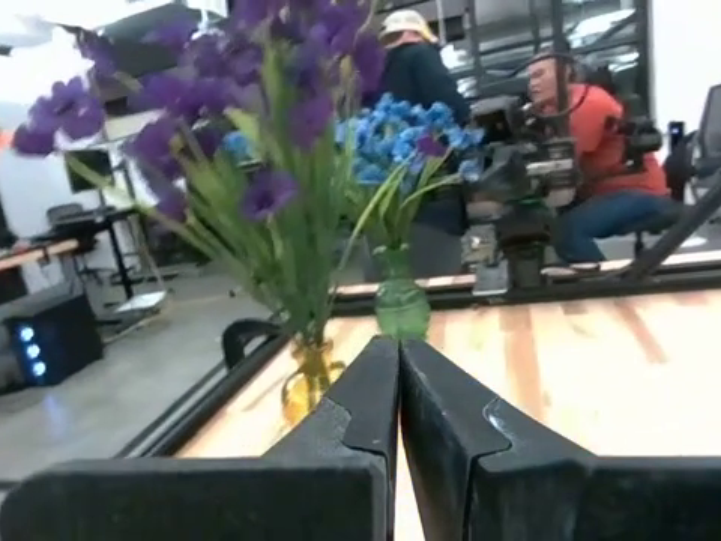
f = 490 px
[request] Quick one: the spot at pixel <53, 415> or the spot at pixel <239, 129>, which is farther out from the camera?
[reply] The spot at pixel <53, 415>
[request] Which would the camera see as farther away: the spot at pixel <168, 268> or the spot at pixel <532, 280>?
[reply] The spot at pixel <168, 268>
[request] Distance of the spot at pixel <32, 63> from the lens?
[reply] 13.3 feet
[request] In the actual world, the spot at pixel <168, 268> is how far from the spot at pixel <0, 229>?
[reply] 6.6 feet
